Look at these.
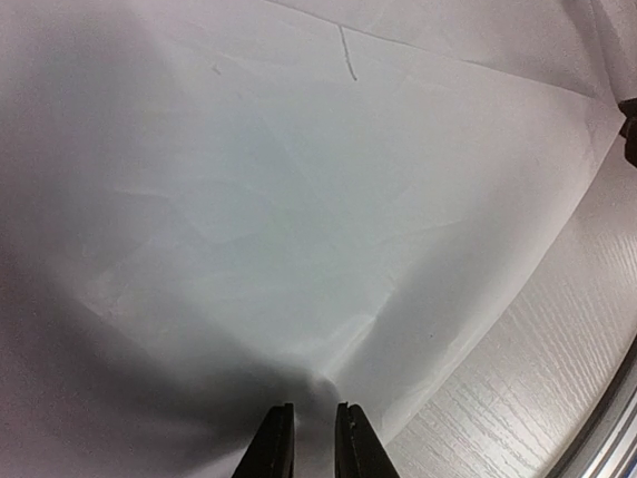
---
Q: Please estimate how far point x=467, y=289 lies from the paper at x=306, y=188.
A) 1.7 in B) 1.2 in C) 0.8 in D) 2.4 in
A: D
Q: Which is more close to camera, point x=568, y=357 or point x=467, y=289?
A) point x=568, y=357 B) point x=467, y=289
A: B
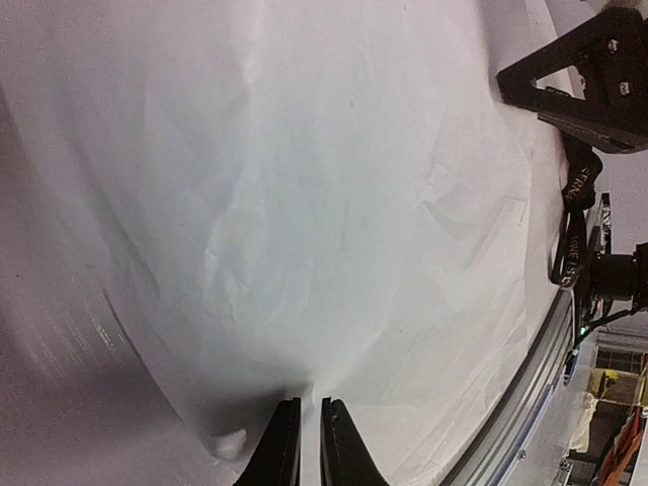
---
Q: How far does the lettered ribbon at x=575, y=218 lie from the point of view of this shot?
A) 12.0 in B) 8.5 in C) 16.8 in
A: A
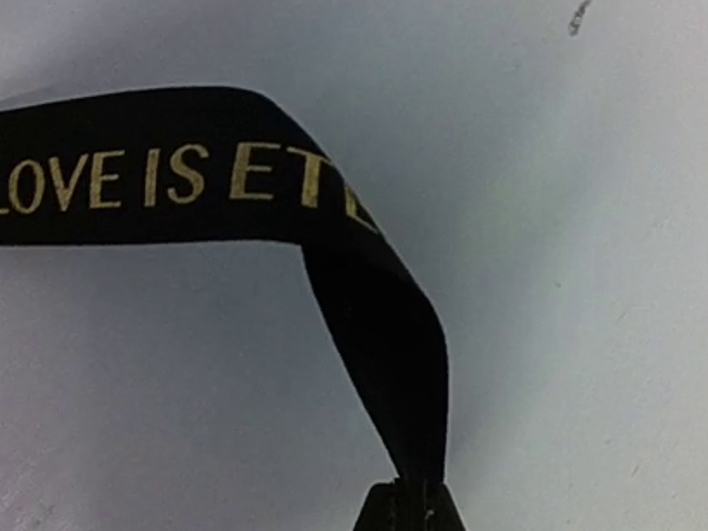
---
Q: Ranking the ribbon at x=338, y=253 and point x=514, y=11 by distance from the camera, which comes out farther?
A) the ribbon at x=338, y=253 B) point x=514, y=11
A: B
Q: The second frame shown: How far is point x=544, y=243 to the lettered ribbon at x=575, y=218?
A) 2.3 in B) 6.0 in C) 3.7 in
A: C
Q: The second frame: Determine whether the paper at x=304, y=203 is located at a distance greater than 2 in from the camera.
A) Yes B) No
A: A
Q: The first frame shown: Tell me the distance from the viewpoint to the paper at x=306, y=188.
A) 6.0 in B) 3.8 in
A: B
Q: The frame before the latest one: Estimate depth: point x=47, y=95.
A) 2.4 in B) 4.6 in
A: A
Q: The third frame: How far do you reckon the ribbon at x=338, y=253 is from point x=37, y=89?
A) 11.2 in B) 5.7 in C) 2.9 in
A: C
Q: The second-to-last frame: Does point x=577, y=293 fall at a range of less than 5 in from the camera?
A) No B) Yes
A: A
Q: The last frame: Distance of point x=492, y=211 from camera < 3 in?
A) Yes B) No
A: B
